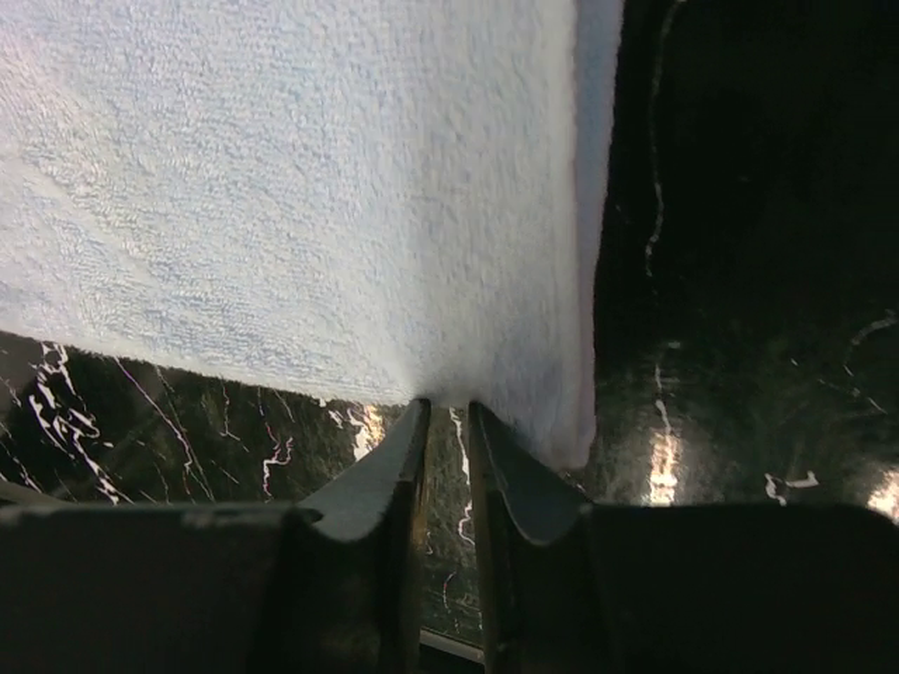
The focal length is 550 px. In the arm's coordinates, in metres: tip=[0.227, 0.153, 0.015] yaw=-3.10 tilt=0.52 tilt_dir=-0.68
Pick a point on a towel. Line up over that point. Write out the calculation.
Towel: at (329, 200)
Where the gripper would land: (450, 412)
Error right in the image ≈ -0.030 m
Error up in the image ≈ 0.056 m
Image right, in the arm's axes = (cos(yaw), sin(yaw)) = (cos(-3.10), sin(-3.10)) = (-0.999, -0.042)
Image up, in the arm's axes = (-sin(yaw), cos(yaw)) = (0.042, -0.999)
Move = error right * image right + error up * image up = -0.030 * (-0.999, -0.042) + 0.056 * (0.042, -0.999) = (0.032, -0.055) m
New position = tip + move = (0.227, 0.153) + (0.032, -0.055) = (0.259, 0.098) m
Length of the move = sqrt(0.032^2 + (-0.055)^2) = 0.064 m
Lined up before the move (within 0.02 m)? 0.064 >= 0.02, so no
